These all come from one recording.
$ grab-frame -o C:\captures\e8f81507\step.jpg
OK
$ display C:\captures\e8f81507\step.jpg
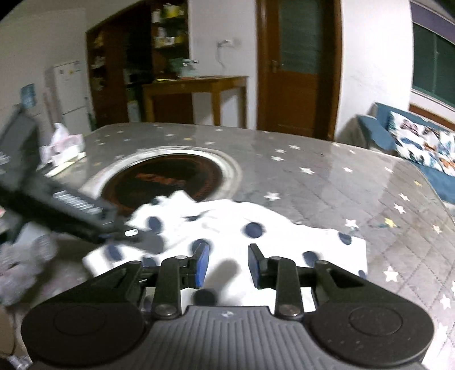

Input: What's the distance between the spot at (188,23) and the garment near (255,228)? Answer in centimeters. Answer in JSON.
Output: {"estimate_cm": 270.5}
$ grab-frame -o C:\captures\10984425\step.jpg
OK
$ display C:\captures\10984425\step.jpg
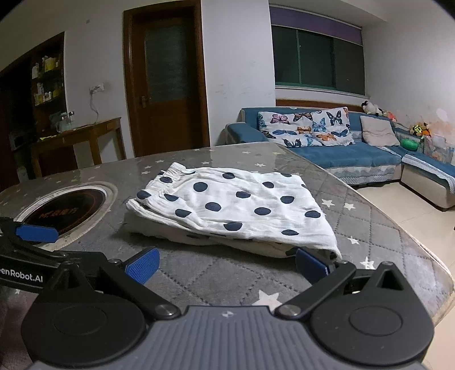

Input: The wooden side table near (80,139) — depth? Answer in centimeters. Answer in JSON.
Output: {"estimate_cm": 134.3}
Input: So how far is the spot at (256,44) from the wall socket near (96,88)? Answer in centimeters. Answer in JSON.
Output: {"estimate_cm": 185.9}
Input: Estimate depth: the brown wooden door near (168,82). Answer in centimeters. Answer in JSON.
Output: {"estimate_cm": 215.6}
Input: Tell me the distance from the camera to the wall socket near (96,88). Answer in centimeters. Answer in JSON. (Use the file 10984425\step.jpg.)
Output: {"estimate_cm": 180.9}
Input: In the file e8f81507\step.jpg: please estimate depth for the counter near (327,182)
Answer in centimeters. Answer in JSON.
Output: {"estimate_cm": 35.9}
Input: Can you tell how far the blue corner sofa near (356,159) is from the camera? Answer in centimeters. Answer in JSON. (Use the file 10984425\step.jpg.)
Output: {"estimate_cm": 165.5}
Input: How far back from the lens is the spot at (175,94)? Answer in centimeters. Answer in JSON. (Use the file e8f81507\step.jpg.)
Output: {"estimate_cm": 246.0}
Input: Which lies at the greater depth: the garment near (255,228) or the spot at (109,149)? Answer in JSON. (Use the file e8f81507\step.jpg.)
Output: {"estimate": "spot at (109,149)"}
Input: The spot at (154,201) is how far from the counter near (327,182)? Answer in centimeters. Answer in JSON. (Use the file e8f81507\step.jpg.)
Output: {"estimate_cm": 29.8}
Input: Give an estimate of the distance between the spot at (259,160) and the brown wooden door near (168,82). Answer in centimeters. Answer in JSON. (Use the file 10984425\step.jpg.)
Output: {"estimate_cm": 220.1}
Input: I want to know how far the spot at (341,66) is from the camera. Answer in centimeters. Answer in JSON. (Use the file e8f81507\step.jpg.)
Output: {"estimate_cm": 151.5}
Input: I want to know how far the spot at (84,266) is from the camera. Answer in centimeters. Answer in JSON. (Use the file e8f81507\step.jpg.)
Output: {"estimate_cm": 21.2}
